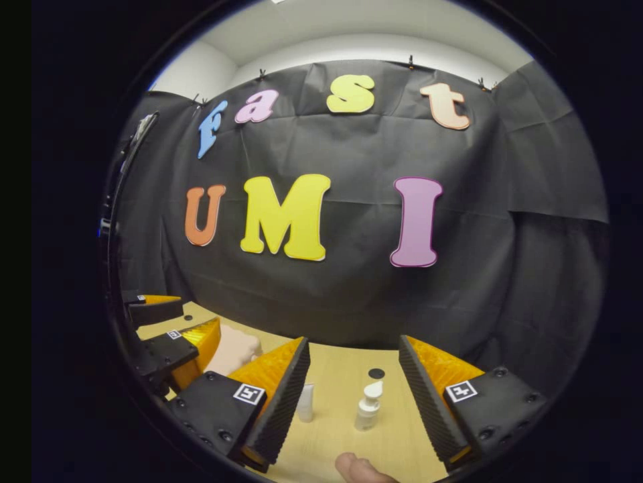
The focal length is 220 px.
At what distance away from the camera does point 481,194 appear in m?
0.616

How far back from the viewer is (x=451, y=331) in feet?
2.179

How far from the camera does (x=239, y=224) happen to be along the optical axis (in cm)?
85.1

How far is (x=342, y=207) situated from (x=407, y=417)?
2.472 ft

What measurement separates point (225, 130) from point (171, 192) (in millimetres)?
484

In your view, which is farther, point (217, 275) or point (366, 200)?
point (217, 275)

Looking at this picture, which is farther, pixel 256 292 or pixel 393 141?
pixel 256 292

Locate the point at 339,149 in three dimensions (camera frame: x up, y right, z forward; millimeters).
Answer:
(367, 55, 708)

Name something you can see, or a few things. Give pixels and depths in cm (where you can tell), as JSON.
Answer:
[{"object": "table", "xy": [393, 436]}, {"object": "white pump bottle", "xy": [366, 406], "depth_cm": 30.2}, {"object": "pink suitcase", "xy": [232, 351]}, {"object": "white tube", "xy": [305, 402]}]

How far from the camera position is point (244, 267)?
0.847m

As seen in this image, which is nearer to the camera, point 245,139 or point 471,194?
point 471,194

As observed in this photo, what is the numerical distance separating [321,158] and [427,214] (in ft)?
1.371

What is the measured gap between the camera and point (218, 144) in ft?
2.859

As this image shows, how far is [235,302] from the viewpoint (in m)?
0.894

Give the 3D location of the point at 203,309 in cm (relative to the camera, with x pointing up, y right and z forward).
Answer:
(-37.4, -62.6, 97.0)

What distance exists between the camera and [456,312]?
25.82 inches

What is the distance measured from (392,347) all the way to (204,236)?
97.7 cm

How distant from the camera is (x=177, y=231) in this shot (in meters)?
1.001
